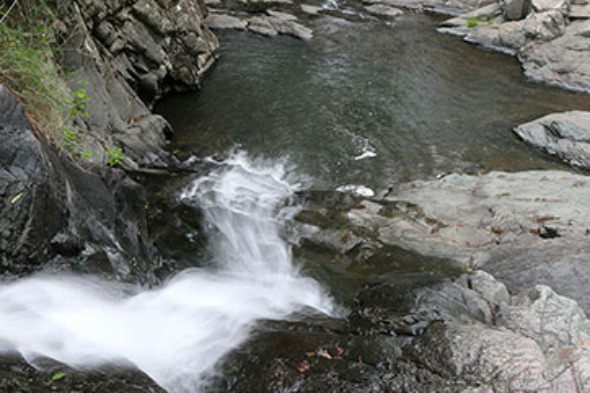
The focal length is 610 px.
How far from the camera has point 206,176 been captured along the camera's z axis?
11.5 m

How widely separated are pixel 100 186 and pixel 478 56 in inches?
586

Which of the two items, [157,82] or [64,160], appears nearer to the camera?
[64,160]

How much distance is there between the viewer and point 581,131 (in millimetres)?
13396

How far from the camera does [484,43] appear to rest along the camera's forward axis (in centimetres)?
2060

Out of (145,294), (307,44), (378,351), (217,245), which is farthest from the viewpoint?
(307,44)

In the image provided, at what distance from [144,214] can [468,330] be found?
487cm

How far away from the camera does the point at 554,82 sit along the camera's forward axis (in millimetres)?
17564

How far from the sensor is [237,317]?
7.06m

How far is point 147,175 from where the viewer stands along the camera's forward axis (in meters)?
10.8

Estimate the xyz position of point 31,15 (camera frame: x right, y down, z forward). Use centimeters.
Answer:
(-395, -271, 907)

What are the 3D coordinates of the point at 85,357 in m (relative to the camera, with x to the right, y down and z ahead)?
(-1.88, 1.45, 5.27)

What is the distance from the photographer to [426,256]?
341 inches

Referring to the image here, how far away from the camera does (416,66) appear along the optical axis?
60.8 ft

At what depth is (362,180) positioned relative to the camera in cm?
1169

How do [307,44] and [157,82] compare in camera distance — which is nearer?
[157,82]

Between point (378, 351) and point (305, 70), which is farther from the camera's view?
point (305, 70)

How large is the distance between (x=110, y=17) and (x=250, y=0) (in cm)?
1238

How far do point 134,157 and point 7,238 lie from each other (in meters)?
5.24

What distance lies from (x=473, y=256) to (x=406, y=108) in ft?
24.0

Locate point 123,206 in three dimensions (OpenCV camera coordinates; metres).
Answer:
(-2.36, 0.13, 8.21)

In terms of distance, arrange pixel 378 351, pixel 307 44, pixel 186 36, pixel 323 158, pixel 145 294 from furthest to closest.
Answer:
pixel 307 44 → pixel 186 36 → pixel 323 158 → pixel 145 294 → pixel 378 351

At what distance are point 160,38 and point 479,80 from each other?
28.8 feet
